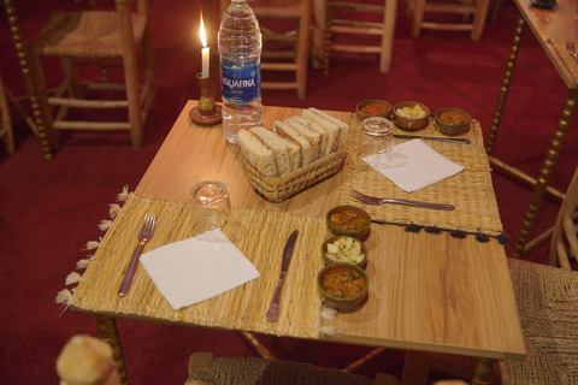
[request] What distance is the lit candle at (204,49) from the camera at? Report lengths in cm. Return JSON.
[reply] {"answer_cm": 192.4}
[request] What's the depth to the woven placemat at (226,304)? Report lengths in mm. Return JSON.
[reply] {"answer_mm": 1529}
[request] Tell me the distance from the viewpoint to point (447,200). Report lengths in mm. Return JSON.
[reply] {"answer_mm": 1761}
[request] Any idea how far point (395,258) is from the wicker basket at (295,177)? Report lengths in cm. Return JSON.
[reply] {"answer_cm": 26.8}
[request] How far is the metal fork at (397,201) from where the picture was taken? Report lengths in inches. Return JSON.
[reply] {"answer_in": 68.8}
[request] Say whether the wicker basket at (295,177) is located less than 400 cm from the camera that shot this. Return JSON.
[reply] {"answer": true}
